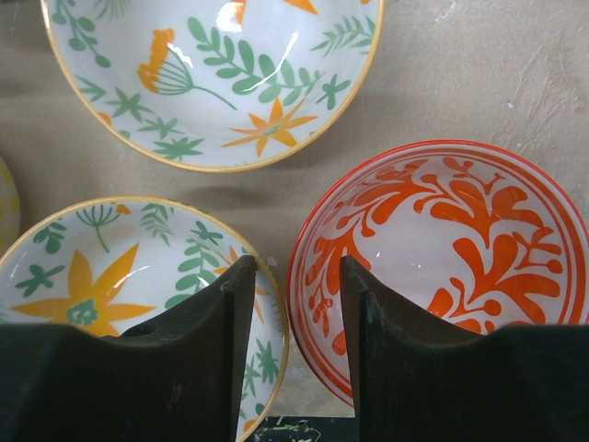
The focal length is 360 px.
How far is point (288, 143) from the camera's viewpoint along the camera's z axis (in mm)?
134

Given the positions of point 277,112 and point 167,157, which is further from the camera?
point 277,112

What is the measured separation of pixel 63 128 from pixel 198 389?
0.596ft

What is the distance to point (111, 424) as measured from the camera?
42 mm

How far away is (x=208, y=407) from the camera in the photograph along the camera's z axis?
7.3cm

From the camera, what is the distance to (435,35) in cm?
17.1

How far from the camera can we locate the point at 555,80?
172 mm

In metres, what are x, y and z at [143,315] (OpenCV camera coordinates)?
(-0.082, 0.047, 0.187)

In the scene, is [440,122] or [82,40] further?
[440,122]

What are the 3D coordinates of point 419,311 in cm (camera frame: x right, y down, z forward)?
(2.9, 2.1, 8.8)

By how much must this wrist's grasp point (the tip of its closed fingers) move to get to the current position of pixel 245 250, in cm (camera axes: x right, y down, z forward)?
(-2.3, -0.5, 0.8)

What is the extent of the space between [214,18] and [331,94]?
0.076 metres

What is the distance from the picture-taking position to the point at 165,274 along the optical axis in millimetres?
187

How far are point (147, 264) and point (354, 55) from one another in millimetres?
138

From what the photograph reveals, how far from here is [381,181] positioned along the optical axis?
14.9 cm

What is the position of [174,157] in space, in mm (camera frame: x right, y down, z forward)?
(-47, -26, 135)

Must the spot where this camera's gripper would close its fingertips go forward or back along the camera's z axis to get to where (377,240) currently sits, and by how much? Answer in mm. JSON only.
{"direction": "forward", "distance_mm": 27}

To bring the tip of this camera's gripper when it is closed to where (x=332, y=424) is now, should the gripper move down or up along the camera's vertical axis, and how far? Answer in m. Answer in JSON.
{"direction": "down", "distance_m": 0.106}

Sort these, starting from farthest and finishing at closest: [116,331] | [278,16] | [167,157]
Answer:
1. [116,331]
2. [278,16]
3. [167,157]

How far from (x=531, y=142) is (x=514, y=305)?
0.268 ft

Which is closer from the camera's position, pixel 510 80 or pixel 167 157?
pixel 167 157

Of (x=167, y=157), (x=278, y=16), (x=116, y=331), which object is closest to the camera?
(x=167, y=157)

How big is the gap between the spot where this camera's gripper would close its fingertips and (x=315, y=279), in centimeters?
1.3

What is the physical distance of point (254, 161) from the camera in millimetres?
133

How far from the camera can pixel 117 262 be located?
0.587 ft

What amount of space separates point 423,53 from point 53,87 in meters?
0.188

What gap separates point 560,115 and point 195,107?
0.580 feet
